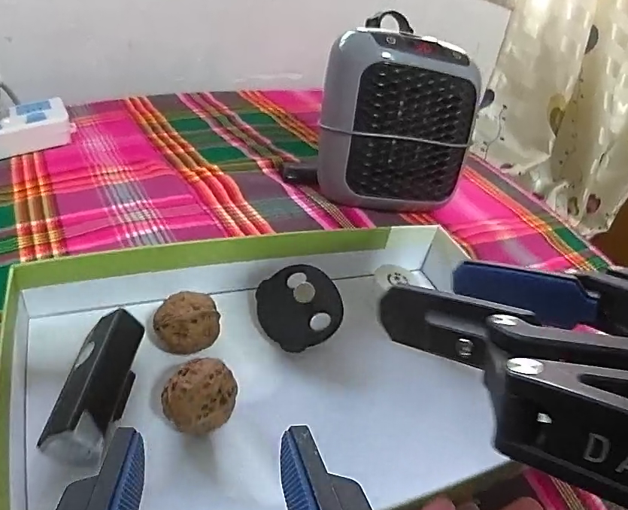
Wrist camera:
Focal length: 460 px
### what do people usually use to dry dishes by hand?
A dish towel

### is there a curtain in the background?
Yes, a light patterned curtain hangs at the upper right.

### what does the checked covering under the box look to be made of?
It looks like woven fabric.

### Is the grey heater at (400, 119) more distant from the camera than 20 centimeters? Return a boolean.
true

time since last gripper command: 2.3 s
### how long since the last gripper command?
2.3 s

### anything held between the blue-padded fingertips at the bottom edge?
Nothing, they're open and empty

